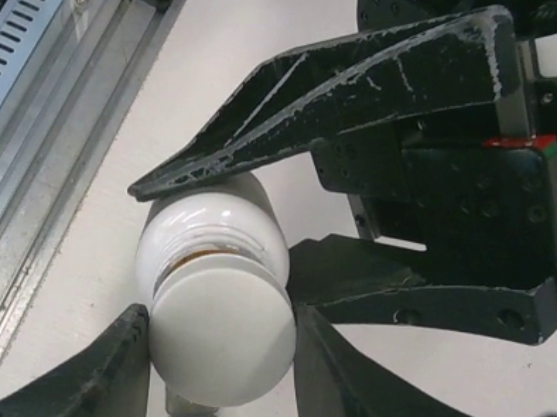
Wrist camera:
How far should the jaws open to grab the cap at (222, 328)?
Around 1.4 inches, I'd say.
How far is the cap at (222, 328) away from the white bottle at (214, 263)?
Just about 0.6 inches.
